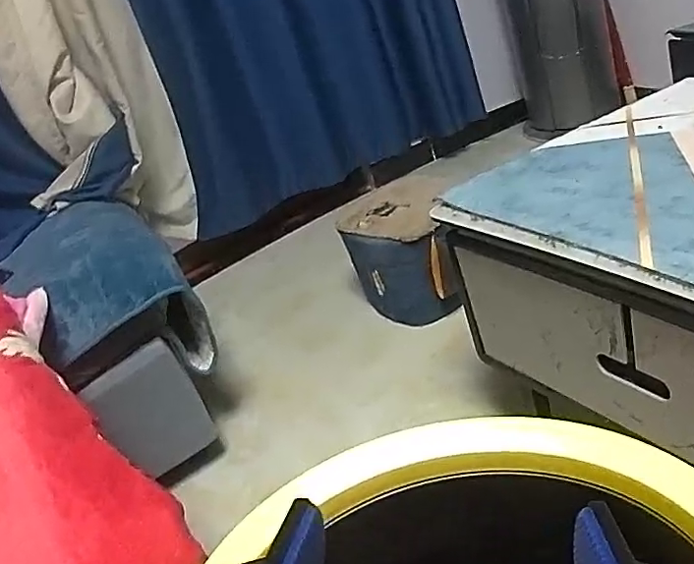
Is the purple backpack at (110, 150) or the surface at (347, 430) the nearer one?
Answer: no purple backpack visible
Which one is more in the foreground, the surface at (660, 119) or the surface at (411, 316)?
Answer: surface at (660, 119)
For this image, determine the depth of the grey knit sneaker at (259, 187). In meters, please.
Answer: grey knit sneaker not visible
